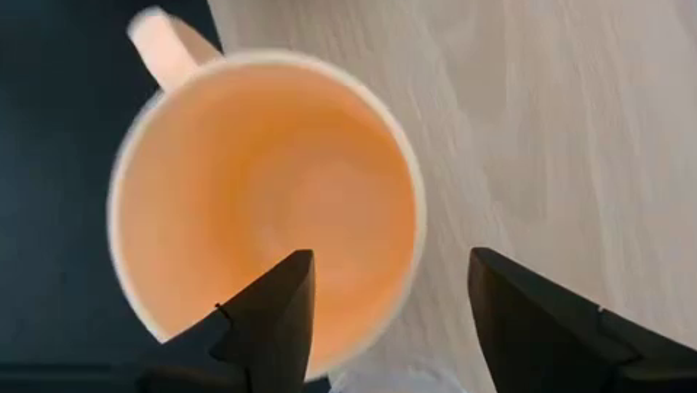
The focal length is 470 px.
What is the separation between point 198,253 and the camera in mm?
154

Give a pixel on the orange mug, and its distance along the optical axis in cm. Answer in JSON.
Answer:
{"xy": [265, 208], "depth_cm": 18.4}

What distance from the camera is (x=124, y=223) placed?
127 mm

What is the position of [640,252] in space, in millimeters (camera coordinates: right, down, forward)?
(112, 21, 183)

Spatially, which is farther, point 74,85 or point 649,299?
point 74,85

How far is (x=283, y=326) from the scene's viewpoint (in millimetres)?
74

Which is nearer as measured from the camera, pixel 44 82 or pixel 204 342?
pixel 204 342

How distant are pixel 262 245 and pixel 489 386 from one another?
0.107 meters

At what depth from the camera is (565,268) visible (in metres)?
0.187

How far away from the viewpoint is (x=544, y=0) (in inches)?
7.43

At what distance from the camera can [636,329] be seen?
6.9 centimetres

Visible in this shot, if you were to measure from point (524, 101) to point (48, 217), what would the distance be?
22.1cm

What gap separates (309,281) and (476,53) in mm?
138

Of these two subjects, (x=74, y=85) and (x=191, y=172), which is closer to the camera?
(x=191, y=172)

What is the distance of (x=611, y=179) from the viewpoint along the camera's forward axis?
18.5 centimetres

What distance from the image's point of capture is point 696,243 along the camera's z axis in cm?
18.0

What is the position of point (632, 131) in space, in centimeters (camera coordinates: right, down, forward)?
(11.0, -2.5, 18.4)

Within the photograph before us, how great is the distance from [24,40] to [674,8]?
29.0 centimetres
